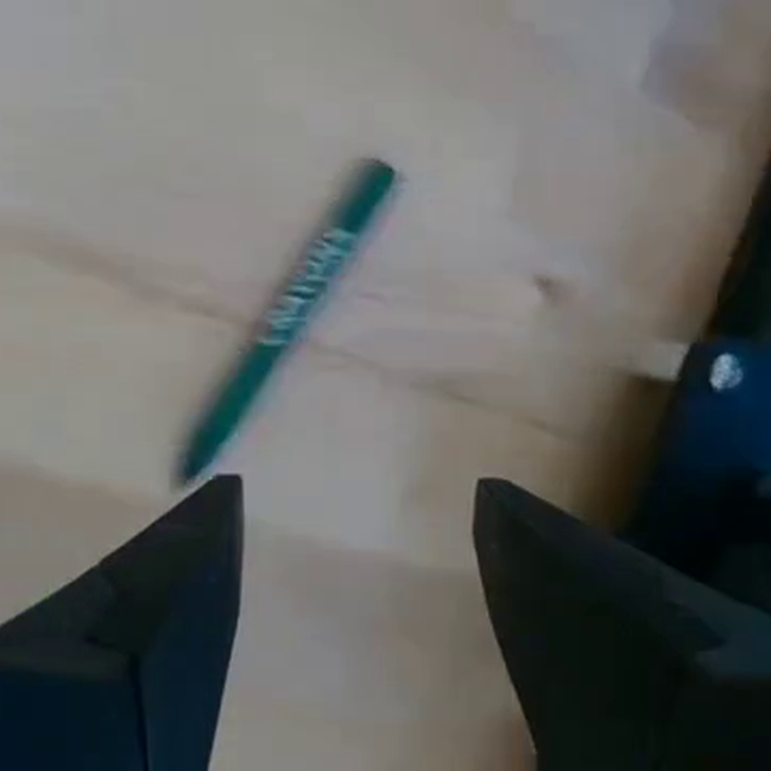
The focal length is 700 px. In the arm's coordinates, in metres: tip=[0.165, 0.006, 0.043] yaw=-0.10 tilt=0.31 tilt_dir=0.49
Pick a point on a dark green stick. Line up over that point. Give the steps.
Dark green stick: at (288, 322)
Going straight down, the gripper lands at: (279, 412)
Error right in the picture ~ 0.002 m
Error up in the picture ~ 0.021 m
Picture right, in the arm's axes = (cos(yaw), sin(yaw)) = (cos(-0.10), sin(-0.10)) = (0.995, -0.100)
Picture up, in the arm's axes = (-sin(yaw), cos(yaw)) = (0.100, 0.995)
Move = error right * picture right + error up * picture up = 0.002 * (0.995, -0.100) + 0.021 * (0.100, 0.995) = (0.004, 0.021) m
Goal = tip + move = (0.165, 0.006) + (0.004, 0.021) = (0.169, 0.027) m
Length of the move = sqrt(0.004**2 + 0.021**2) = 0.021 m
Already lined up (within 0.02 m)? 0.021 >= 0.02, so no
